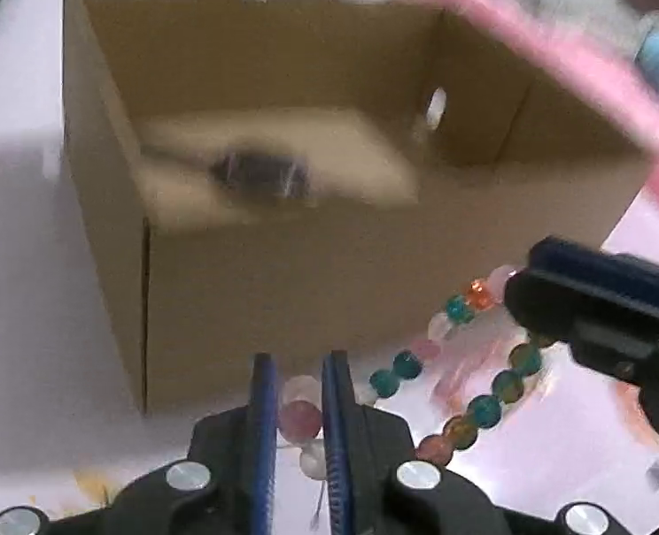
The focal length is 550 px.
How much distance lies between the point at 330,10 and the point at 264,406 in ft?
1.06

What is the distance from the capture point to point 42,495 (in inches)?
6.89

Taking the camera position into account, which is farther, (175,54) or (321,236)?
(175,54)

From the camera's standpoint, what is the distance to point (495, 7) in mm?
665

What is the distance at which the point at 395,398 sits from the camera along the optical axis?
254 millimetres

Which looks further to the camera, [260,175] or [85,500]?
[260,175]

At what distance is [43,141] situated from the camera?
0.32 metres

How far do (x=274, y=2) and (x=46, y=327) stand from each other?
0.797 ft

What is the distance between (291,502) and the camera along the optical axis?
206 mm

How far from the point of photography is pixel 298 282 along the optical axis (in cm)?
19.3

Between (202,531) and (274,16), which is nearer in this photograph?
(202,531)

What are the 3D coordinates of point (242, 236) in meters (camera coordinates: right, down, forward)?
(-0.026, -0.009, 0.160)

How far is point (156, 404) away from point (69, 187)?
0.508ft

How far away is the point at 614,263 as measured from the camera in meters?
0.14

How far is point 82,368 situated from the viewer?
0.22 meters

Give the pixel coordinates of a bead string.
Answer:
(477, 406)

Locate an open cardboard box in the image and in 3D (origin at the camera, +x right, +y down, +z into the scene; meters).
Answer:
(290, 265), at (-0.013, -0.001, 0.183)

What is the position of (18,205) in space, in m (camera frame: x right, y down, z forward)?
(-0.176, -0.034, 0.273)

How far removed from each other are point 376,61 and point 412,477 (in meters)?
0.37
